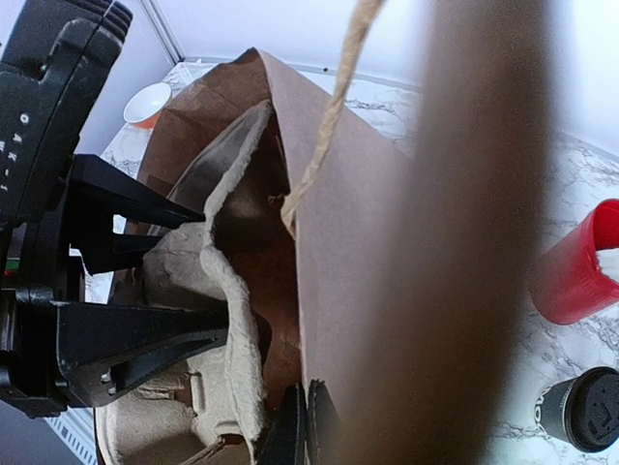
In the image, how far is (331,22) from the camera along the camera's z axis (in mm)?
547

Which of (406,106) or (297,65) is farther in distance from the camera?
(297,65)

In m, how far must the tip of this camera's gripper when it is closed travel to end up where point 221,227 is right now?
0.072

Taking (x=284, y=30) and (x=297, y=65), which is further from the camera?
(x=297, y=65)

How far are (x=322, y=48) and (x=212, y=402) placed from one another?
658 millimetres

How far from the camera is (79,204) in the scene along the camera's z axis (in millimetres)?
120

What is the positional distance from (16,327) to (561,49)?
26.34 inches

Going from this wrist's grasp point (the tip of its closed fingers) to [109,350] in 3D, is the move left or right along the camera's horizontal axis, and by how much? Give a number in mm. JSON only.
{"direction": "left", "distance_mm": 60}

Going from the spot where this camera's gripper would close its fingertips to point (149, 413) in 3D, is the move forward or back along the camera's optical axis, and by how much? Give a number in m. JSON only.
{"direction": "forward", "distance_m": 0.035}

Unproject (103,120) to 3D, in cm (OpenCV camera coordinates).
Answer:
(-47.7, -26.4, 68.1)

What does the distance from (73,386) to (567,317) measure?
0.473 meters

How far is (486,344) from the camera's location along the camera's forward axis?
33.4 cm

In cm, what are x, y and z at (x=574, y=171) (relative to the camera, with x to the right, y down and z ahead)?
(46.6, -9.9, 43.3)

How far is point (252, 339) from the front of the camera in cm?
10.3

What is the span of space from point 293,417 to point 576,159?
63.7cm

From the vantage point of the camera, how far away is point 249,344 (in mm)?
101

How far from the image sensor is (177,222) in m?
0.140

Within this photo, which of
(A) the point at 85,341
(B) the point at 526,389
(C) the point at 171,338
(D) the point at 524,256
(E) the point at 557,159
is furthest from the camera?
(E) the point at 557,159

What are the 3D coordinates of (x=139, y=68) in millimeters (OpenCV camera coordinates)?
(-415, -414, 721)

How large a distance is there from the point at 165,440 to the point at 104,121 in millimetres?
782

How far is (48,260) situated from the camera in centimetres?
8.8

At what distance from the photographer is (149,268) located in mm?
143

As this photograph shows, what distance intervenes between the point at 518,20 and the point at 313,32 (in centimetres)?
38.5

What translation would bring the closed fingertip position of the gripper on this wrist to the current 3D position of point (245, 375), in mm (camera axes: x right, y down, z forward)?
(-19, -7, 3)

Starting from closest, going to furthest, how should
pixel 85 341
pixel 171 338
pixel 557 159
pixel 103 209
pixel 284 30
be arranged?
1. pixel 85 341
2. pixel 171 338
3. pixel 103 209
4. pixel 557 159
5. pixel 284 30

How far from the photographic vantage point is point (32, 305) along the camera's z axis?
81 mm
